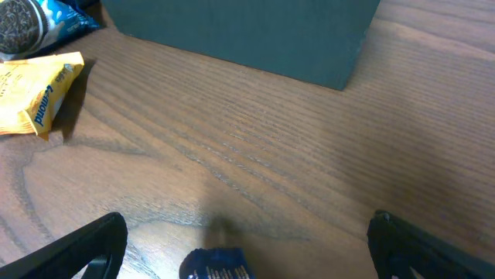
Input: When the Oreo packet at (40, 22) and the small blue packet at (219, 263) are slid together sideways, which edge of the Oreo packet at (40, 22) makes contact, right or left?
Output: Right.
Input: Which of the small yellow packet at (36, 78) or the Oreo packet at (40, 22) leaves more empty space between itself and the top of the image?
Output: The small yellow packet.
Input: Sweeping across the picture rightward, which of the small blue packet at (219, 263) or the small yellow packet at (36, 78) gets touched last?
Output: The small blue packet.
Input: If the small yellow packet at (36, 78) were perfectly sharp in this shot, would any blur on the small blue packet at (219, 263) come from it being in front of the focus or behind the focus?
Output: In front of the focus.
Input: Would shifting the gripper to the right, as the camera sees it, shrink its sideways misalignment with the Oreo packet at (40, 22)?
Output: No.
Input: Moving sideways, through which edge could the small yellow packet at (36, 78) leave the frame after the shorter trip: right or left?
Output: Left.
